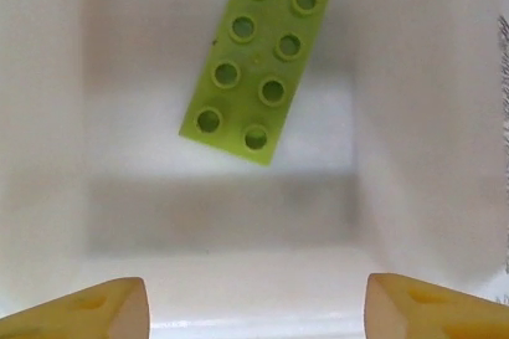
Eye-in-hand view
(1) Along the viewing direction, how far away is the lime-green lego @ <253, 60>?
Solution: Close to 159 mm.
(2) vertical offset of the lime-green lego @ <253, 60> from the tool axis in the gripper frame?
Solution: Offset is 21 mm up.
